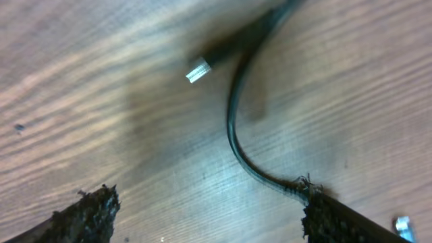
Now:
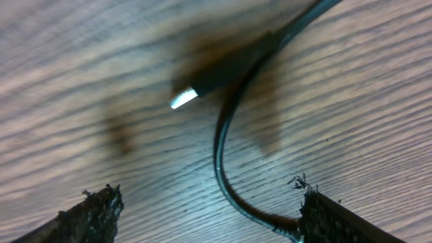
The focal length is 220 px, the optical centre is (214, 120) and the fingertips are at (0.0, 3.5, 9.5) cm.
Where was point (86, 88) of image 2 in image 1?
[115, 69]
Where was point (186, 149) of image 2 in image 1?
[202, 121]
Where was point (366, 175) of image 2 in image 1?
[371, 141]
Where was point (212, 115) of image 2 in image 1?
[223, 88]
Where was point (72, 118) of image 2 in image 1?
[105, 96]
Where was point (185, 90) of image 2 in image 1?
[199, 66]
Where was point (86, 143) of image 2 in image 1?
[116, 117]
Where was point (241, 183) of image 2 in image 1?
[253, 152]
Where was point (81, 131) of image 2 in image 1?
[113, 106]
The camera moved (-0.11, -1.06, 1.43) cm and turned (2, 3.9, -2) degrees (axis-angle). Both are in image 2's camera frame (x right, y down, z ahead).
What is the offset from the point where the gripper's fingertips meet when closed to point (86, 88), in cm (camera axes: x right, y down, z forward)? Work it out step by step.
Match in image 1: (115, 69)
Lens distortion: small
Without the rotation = (115, 69) rotated by (-2, -3.9, 2) degrees = (99, 72)
Disparity in y = 72 - 88 = -16 px
Pixels from centre = 72 - 120 = -48 px
Depth = (focal length · move down - pixels from centre · move ahead) / disparity = (220 · (-1.06) - (-48) · 1.43) / (-16) = (-233.2 - (-68.64)) / (-16) = -164.56 / (-16) = 10.3 cm
Right of the camera = (x - centre x) · depth / focal length = (86 - 214) · 10.3 / 220 = -6.0 cm
Down from the camera = (y - centre y) · depth / focal length = (88 - 120) · 10.3 / 220 = -1.5 cm
Offset = (right, down, depth) - fingertips = (-6.0, -1.5, 10.3) - (0.0, 3.5, 9.5) = (-6.0, -5.0, 0.8) cm
Is that point where the fingertips would close? no
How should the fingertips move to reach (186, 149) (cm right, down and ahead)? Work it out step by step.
Match in image 1: (202, 121)
Lens distortion: small
Without the rotation = (202, 121) rotated by (-2, -3.9, 2) degrees = (187, 128)
Disparity in y = 128 - 149 = -21 px
Pixels from centre = 128 - 120 = 8 px
Depth = (focal length · move down - pixels from centre · move ahead) / disparity = (220 · (-1.06) - 8 · 1.43) / (-21) = (-233.2 - 11.44) / (-21) = -244.64 / (-21) = 11.6 cm
Right of the camera = (x - centre x) · depth / focal length = (186 - 214) · 11.6 / 220 = -1.5 cm
Down from the camera = (y - centre y) · depth / focal length = (149 - 120) · 11.6 / 220 = 1.5 cm
Offset = (right, down, depth) - fingertips = (-1.5, 1.5, 11.6) - (0.0, 3.5, 9.5) = (-1.5, -2.0, 2.1) cm
Is that point where the fingertips would close? no
